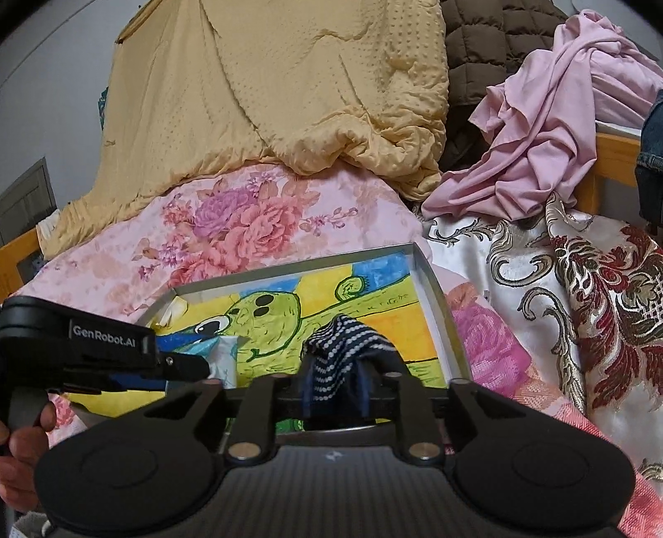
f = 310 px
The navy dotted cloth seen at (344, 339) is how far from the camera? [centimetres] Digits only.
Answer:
13.5
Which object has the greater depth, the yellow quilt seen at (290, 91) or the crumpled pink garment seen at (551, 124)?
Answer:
yellow quilt
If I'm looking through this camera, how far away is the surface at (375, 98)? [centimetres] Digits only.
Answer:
60.3
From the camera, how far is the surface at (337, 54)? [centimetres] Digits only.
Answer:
67.5
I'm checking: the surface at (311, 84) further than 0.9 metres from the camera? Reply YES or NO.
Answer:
NO
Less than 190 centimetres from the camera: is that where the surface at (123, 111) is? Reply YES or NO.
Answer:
YES
